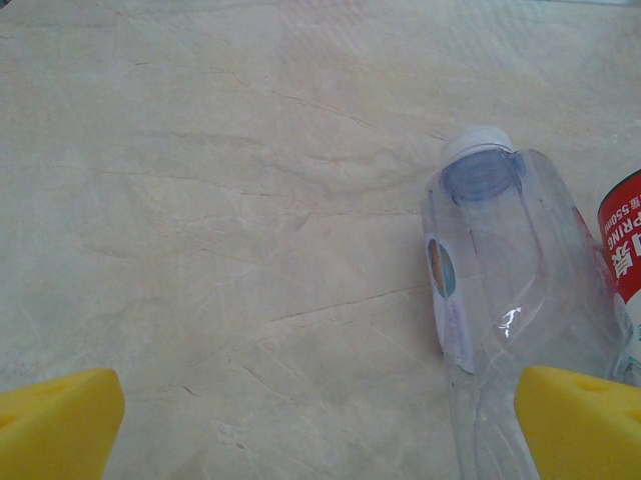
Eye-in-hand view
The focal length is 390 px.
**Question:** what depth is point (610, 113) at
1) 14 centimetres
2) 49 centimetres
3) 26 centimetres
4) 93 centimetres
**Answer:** 3

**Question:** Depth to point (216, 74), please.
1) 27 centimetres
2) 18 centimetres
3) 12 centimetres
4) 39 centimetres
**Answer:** 1

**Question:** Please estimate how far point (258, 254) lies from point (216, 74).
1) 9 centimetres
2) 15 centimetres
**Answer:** 2

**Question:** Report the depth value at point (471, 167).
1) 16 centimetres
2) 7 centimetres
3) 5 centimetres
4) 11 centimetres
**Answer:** 1

